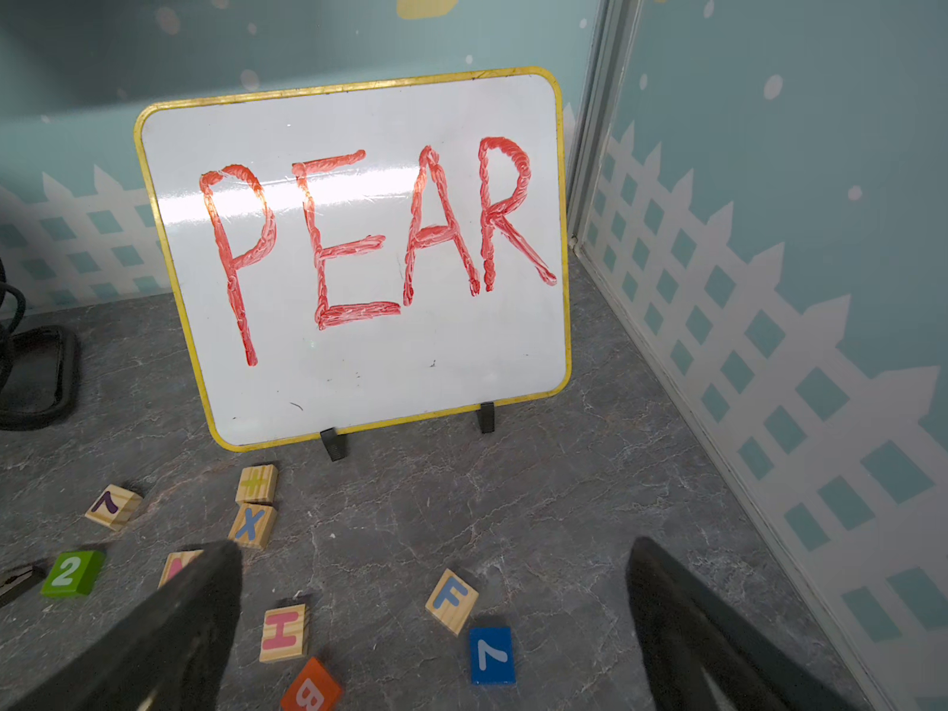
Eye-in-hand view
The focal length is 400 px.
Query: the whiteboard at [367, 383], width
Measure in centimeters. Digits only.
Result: 35.3
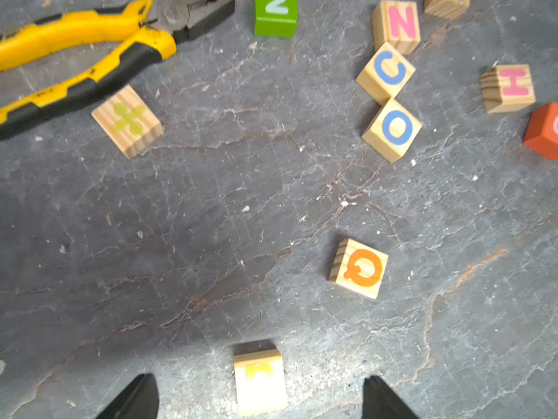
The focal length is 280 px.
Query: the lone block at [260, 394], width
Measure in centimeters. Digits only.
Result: 3.0
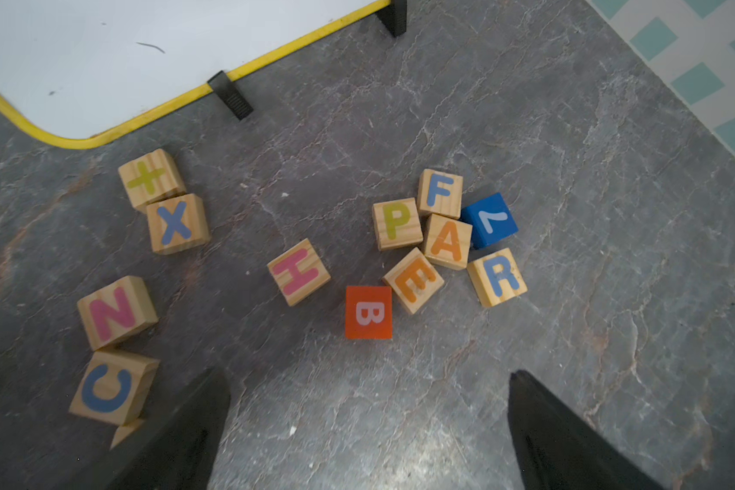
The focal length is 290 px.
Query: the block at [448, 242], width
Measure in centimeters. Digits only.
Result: 3.1
